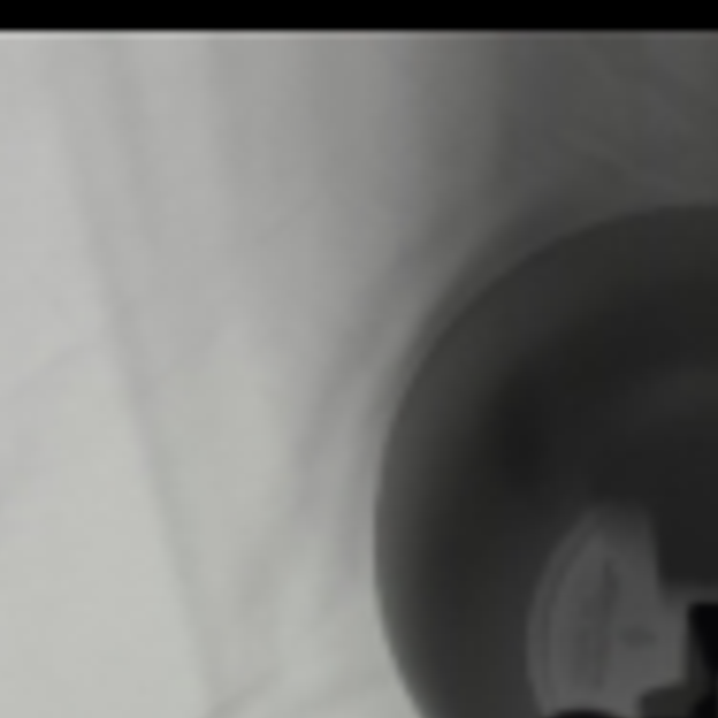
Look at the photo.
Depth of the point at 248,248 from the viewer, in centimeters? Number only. 25.3
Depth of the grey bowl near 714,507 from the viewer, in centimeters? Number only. 17.4
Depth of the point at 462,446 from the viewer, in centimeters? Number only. 20.6
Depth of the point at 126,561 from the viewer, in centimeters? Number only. 27.3
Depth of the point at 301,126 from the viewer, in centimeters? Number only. 24.6
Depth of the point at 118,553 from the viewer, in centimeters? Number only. 27.3
